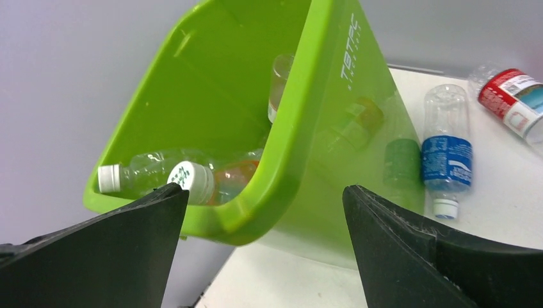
**If someone denied that the cap at <191, 174> is nearer the camera than the plastic bottle at <447, 154>, would they be wrong or right? Answer in JSON.**
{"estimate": "wrong"}

**Would a person facing the camera see the cap at <191, 174> to the left of the plastic bottle at <447, 154>? Answer in JSON.**
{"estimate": "no"}

**If the camera were focused on the plastic bottle at <447, 154>, would switching to the cap at <191, 174> mean focusing nearer? Answer in JSON.**
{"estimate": "yes"}

**If this photo were rotated 180 degrees, which side of the plastic bottle at <447, 154> would the cap at <191, 174> be on: left or right? Answer in JSON.**
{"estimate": "right"}

